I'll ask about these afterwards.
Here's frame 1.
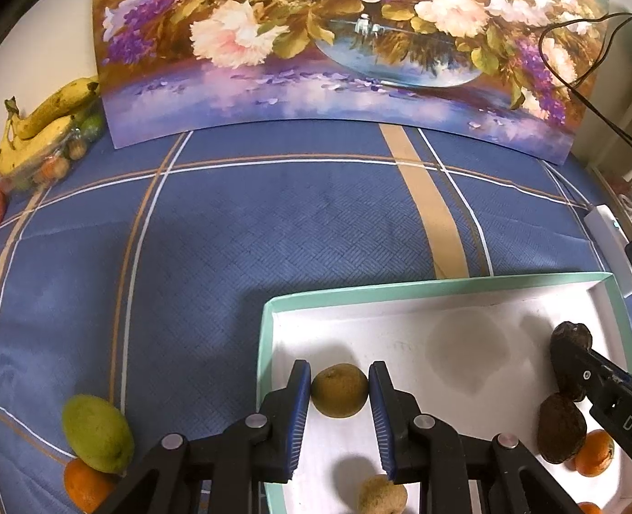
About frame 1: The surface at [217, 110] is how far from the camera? Somewhere near 9.3 inches.
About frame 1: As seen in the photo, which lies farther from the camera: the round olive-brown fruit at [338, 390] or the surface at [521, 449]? The more distant is the round olive-brown fruit at [338, 390].
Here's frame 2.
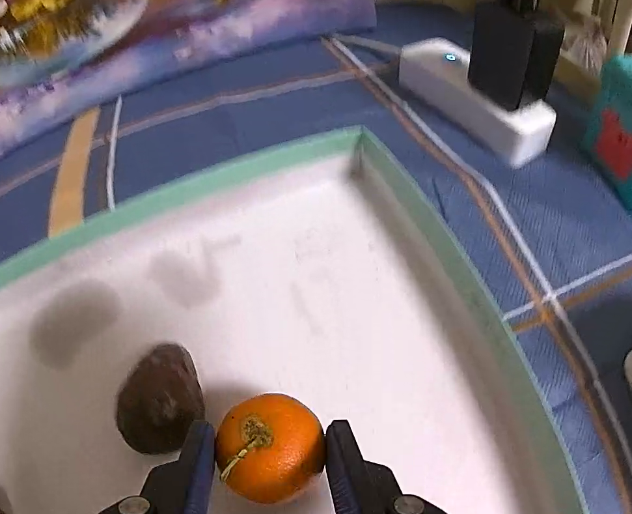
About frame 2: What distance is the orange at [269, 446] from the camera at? Around 4.0 inches.
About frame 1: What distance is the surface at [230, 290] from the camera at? Estimated at 6.0 inches.
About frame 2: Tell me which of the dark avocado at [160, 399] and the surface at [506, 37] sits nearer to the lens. The dark avocado at [160, 399].
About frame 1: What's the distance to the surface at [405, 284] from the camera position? Close to 5.0 inches.
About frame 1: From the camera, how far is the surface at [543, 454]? 3.6 inches, roughly.
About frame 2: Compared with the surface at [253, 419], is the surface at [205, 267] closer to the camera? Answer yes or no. no
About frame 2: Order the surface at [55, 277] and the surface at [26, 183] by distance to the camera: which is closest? The surface at [55, 277] is in front.
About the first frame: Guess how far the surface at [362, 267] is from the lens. It's about 6.3 inches away.
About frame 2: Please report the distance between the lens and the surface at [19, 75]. About 10.1 inches.
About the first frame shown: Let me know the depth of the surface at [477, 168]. Depth: 9.2 inches.
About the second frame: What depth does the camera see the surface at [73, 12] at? Maybe 9.7 inches.
